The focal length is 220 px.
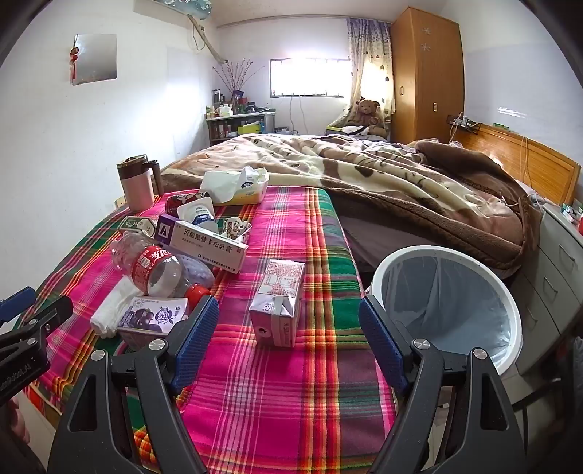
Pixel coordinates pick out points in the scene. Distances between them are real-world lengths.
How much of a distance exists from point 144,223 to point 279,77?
271.5 cm

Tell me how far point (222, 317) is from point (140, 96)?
1822 mm

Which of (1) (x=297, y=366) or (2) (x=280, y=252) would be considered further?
(2) (x=280, y=252)

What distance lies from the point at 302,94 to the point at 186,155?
4.977 ft

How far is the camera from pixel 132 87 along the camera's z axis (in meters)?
1.044

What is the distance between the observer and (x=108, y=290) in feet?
0.820

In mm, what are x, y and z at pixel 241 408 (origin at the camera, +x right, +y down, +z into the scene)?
(-36, 133, 141)

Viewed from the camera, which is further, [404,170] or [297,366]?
[404,170]

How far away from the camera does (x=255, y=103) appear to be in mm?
2373

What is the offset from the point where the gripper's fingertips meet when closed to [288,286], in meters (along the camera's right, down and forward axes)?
(0.001, 0.001, 0.061)

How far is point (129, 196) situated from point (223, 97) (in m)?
2.527

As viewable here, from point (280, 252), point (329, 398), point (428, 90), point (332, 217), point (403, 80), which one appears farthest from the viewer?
point (403, 80)

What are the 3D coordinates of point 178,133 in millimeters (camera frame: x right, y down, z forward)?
(-1002, -1014, 1753)

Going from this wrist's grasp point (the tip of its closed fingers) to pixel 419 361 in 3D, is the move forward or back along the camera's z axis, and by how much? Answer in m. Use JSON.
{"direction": "back", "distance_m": 0.069}

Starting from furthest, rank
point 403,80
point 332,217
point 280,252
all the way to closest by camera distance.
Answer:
1. point 403,80
2. point 332,217
3. point 280,252

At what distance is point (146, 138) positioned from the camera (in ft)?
4.499

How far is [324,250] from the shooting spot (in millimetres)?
320

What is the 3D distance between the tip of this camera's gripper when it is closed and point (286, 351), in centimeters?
8.8

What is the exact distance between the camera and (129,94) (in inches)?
41.13

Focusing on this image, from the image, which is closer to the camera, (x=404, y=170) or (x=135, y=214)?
(x=135, y=214)

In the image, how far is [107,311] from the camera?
0.619ft

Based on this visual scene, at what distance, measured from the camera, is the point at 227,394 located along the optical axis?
151 millimetres

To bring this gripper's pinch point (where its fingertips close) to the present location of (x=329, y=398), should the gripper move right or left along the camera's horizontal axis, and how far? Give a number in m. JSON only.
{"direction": "right", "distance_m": 0.035}

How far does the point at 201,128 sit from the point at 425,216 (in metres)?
2.376

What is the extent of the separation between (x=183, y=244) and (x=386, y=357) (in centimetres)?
26.7

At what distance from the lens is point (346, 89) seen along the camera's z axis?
213.5 cm

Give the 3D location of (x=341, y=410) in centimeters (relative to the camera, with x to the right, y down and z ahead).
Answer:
(4.4, 13.3, 13.7)
